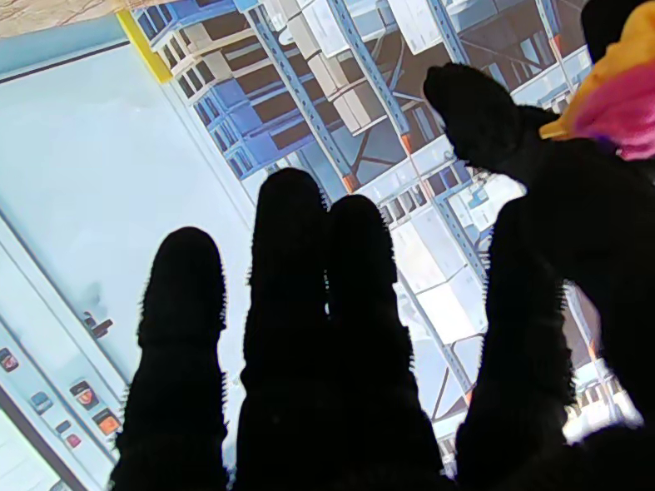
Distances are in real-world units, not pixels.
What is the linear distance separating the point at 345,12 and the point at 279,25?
88 mm

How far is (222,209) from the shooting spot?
1.446ft

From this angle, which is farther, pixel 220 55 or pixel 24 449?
pixel 220 55

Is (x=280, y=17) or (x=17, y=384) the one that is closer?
(x=17, y=384)

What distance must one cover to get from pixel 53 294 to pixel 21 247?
4.3 cm

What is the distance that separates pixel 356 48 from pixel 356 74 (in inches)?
1.22

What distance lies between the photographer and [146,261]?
1.354 feet

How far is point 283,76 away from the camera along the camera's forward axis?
0.471 meters

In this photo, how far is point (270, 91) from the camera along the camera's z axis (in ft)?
1.522

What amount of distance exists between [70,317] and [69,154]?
13.3cm

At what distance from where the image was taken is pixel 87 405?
0.392m

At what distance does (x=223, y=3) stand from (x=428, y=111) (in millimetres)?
262

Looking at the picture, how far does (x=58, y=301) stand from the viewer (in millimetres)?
385

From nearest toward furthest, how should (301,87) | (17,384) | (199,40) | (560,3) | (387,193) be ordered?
1. (17,384)
2. (199,40)
3. (301,87)
4. (387,193)
5. (560,3)

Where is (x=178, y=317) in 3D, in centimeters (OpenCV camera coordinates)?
(-3.6, 1.7, 11.4)

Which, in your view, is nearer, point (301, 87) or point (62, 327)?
point (62, 327)

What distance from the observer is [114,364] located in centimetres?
40.2

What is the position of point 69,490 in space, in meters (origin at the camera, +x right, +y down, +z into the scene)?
(-0.203, 0.194, 0.386)

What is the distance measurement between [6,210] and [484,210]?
1.664 ft

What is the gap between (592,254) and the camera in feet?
0.220

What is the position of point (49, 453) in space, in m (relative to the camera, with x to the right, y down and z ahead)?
(-0.216, 0.163, 0.381)

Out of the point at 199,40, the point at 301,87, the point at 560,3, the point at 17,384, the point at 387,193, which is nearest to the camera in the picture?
the point at 17,384

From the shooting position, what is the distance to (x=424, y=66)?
1.825 ft
